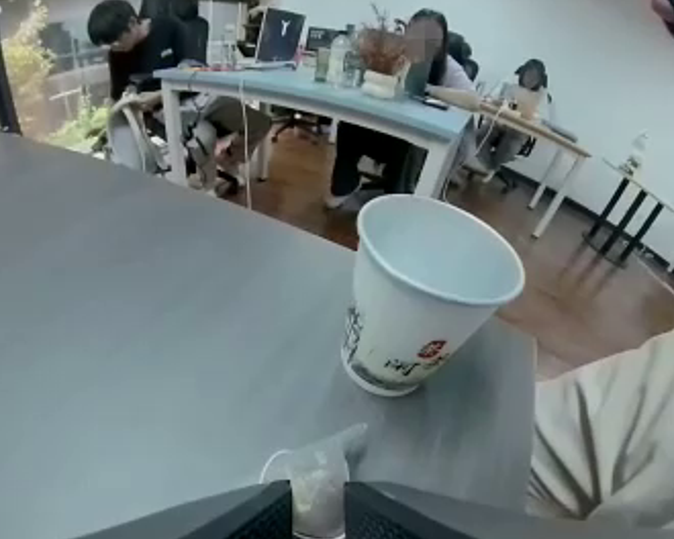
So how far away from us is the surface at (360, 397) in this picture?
About 16.0 cm.

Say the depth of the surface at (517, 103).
About 213.2 cm.

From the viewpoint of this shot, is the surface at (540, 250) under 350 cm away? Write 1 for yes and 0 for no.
1

